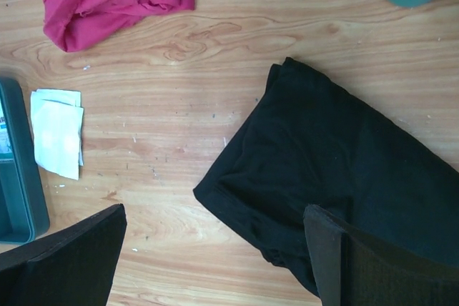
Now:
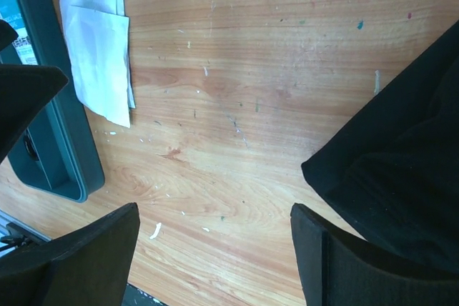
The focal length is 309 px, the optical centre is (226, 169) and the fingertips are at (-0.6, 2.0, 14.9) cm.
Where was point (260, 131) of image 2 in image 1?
[169, 173]
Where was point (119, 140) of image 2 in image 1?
[67, 190]
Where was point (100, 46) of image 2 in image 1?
[60, 124]
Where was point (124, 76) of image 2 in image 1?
[77, 144]
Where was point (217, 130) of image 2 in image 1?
[142, 175]
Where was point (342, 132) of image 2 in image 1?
[211, 168]
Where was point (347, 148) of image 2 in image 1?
[213, 175]
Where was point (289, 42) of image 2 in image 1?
[181, 123]
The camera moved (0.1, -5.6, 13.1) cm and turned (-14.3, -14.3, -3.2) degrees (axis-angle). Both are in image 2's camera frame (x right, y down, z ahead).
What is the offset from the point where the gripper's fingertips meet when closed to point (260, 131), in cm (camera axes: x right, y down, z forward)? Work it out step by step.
Match in image 1: (169, 173)
Lens distortion: small
Without the rotation = (169, 173) rotated by (14.3, 14.3, 3.2) degrees = (249, 94)
Disparity in y = 94 − 131 = -37 px
Pixels from centre = 94 − 169 = -75 px
Depth = (focal length × move down − pixels from centre × move ahead) ÷ disparity = (309 × (-5.6) − (-75) × 13.1) ÷ (-37) = (-1730.4 − (-982.5)) ÷ (-37) = -747.9 ÷ (-37) = 20.2 cm
Right of the camera = (x − centre x) × depth ÷ focal length = (260 − 226) × 20.2 ÷ 309 = 2.2 cm
Down from the camera = (y − centre y) × depth ÷ focal length = (131 − 169) × 20.2 ÷ 309 = -2.5 cm
Offset = (right, down, depth) − fingertips = (2.2, -2.5, 20.2) − (-0.6, 2.0, 14.9) = (2.8, -4.5, 5.3) cm
Between the fingers? no
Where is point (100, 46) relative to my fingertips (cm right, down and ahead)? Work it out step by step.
Match in image 1: (60, 124)
Lens distortion: small
Without the rotation = (60, 124) rotated by (14.3, 14.3, 3.2) degrees = (146, 42)
Disparity in x = 146 − 100 = 46 px
Pixels from centre = 146 − 226 = -80 px
Depth = (focal length × move right − pixels from centre × move ahead) ÷ disparity = (309 × 0.1 − (-80) × 13.1) ÷ 46 = (30.9 − (-1048)) ÷ 46 = 1078.9 ÷ 46 = 23.5 cm
Right of the camera ≈ -9.7 cm
Down from the camera ≈ -9.5 cm
Offset = (right, down, depth) − fingertips = (-9.7, -9.5, 23.5) − (-0.6, 2.0, 14.9) = (-9.1, -11.5, 8.6) cm
Between the fingers? no
